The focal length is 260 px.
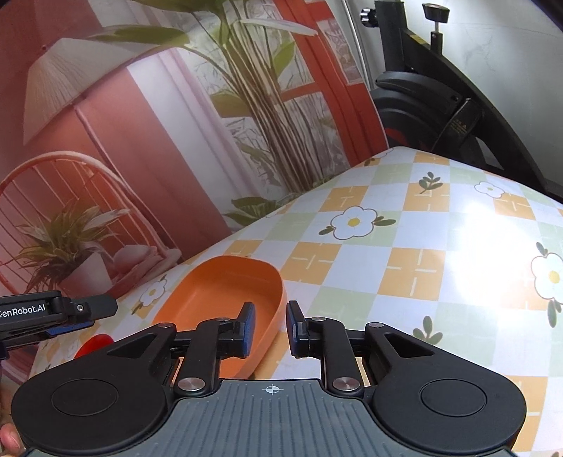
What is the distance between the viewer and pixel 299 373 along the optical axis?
0.640ft

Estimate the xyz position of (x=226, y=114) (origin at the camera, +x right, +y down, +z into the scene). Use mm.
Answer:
(-77, -233, 422)

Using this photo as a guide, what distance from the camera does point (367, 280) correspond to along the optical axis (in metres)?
0.230

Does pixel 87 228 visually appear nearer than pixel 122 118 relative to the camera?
No

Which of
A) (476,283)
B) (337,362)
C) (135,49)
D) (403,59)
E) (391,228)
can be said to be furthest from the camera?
(403,59)

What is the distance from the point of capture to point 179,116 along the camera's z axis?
15.56 inches

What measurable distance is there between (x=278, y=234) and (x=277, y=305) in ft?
0.397

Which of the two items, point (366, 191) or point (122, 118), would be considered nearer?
point (366, 191)

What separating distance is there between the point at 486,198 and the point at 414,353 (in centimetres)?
26.6

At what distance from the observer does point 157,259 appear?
1.701 ft

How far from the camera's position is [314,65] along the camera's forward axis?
41.0 centimetres

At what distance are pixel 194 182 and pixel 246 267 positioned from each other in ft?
0.864

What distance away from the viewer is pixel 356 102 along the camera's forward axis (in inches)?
18.03

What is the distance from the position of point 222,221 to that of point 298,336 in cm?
45.1

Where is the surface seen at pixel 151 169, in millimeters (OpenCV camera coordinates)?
(-213, -137, 425)

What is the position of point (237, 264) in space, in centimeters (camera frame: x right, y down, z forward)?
(-3.5, 2.0, 28.7)

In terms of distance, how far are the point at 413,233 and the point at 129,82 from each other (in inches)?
18.39

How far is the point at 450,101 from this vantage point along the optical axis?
37.1cm

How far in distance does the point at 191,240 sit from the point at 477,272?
0.493 meters

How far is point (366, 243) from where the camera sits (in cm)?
26.4

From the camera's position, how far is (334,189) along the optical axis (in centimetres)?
36.9

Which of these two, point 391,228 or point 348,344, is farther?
point 391,228

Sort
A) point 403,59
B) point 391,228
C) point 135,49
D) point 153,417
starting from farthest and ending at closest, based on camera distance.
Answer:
point 403,59 → point 135,49 → point 391,228 → point 153,417
